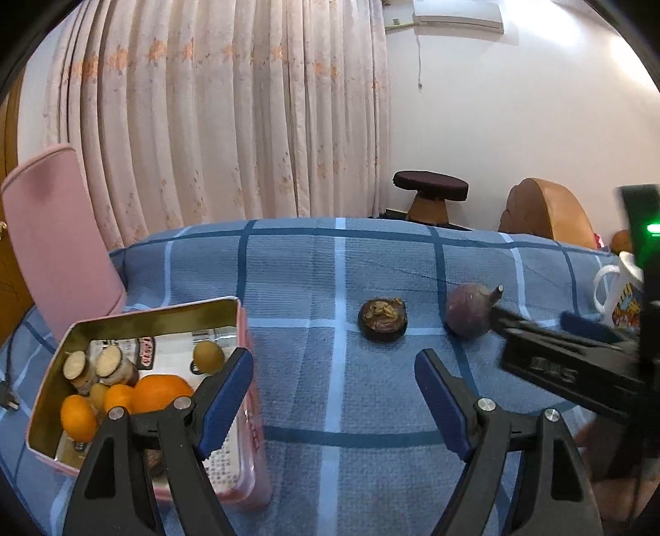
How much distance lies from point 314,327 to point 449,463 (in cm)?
15.6

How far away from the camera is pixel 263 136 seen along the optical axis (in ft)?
3.512

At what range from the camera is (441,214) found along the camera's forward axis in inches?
72.30

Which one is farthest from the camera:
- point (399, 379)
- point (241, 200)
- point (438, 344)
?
point (241, 200)

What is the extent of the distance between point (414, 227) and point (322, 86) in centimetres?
149.3

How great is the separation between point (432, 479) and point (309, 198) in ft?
5.014

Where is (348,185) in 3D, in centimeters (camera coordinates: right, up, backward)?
(12.3, 76.2, -184.9)

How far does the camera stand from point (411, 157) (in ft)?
7.033

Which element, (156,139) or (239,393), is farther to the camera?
(156,139)

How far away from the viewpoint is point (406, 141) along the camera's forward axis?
2075mm

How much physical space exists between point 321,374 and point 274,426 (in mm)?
53

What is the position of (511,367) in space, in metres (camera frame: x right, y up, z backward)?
(0.083, -0.038, -0.092)

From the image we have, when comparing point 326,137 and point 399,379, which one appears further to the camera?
point 326,137

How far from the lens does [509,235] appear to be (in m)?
0.262

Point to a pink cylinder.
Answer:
(54, 231)

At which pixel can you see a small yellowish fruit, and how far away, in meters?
(208, 351), 0.173 meters

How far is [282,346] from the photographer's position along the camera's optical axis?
206mm

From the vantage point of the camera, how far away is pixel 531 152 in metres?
1.479

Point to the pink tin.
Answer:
(248, 425)

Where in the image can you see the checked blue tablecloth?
(342, 264)

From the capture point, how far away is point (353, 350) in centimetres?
20.1
